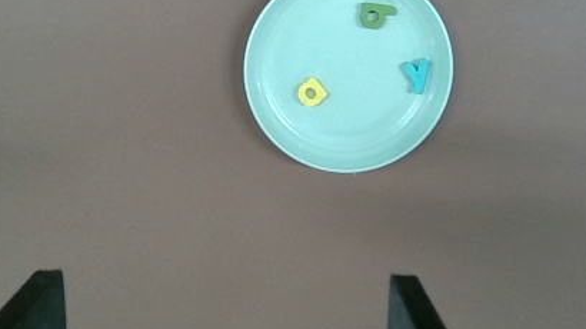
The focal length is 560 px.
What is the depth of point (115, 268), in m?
0.59
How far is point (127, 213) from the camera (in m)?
0.58
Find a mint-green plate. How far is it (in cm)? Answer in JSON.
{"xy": [308, 36], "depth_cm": 53.9}
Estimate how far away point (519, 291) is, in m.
0.58
